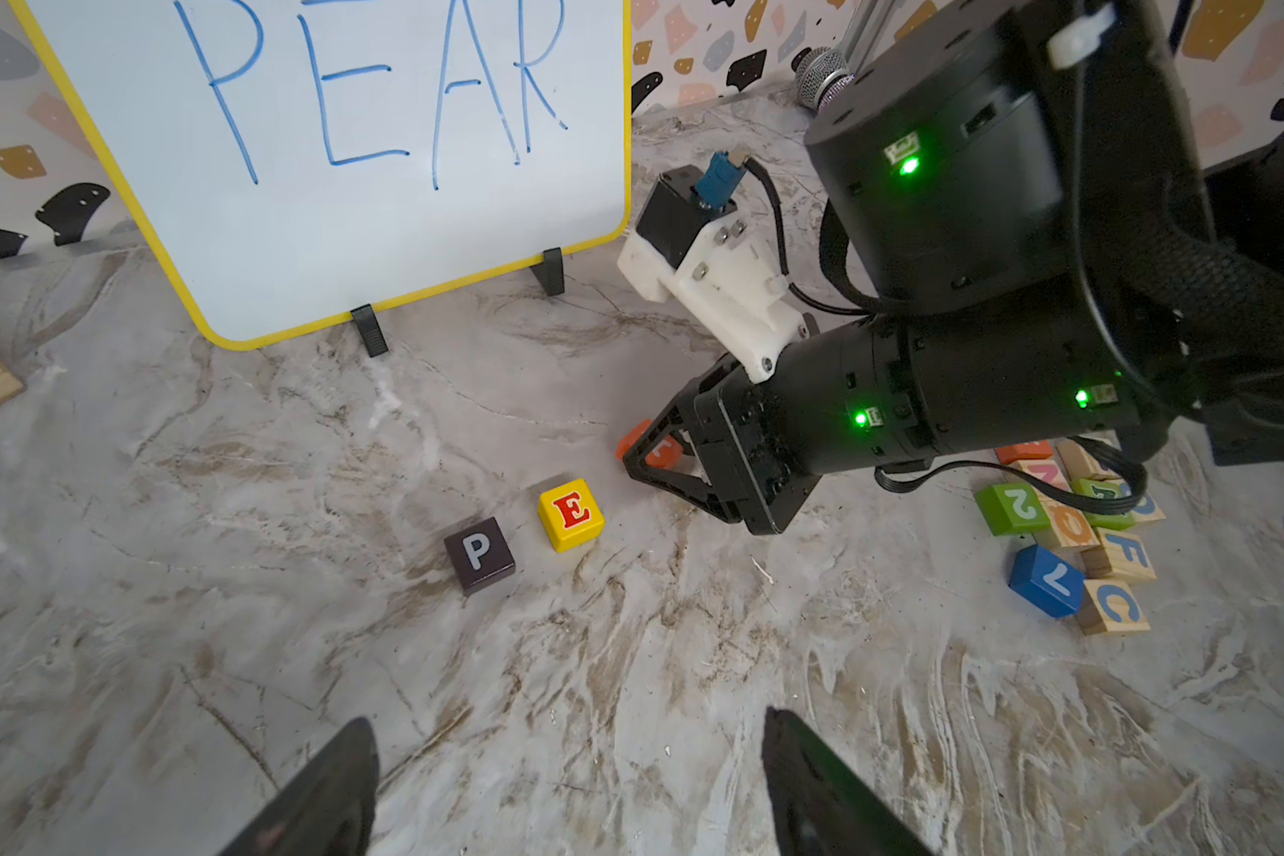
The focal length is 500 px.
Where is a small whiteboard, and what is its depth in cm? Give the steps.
Location: (348, 150)
Opposite edges: (108, 170), (628, 170)
Size in the image = 628 - 108 = 520 px
Real size ≈ 29.9 cm
Distance = focal length × real size / size in the image = 500 × 29.9 / 520 = 28.8 cm
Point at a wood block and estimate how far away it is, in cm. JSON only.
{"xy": [1117, 560], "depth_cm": 31.8}
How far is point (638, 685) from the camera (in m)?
0.262
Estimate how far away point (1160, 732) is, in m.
0.285
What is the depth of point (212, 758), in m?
0.224
